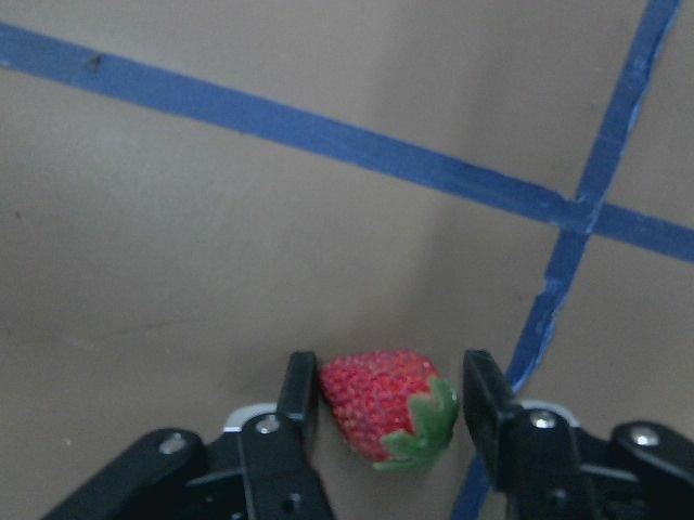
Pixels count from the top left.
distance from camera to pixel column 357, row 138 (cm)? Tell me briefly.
From where the picture was taken, pixel column 357, row 138 is about 13.7 centimeters away.

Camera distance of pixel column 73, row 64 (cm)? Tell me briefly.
Pixel column 73, row 64 appears at a camera distance of 12.4 centimeters.

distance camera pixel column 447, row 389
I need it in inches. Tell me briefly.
Pixel column 447, row 389 has a depth from the camera of 5.5 inches.

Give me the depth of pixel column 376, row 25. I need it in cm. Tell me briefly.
From where the picture was taken, pixel column 376, row 25 is about 13.0 centimeters away.

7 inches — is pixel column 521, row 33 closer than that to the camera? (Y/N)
Y.

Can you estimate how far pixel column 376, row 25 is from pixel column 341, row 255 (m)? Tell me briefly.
Going straight from pixel column 341, row 255 to pixel column 376, row 25 covers 0.061 meters.

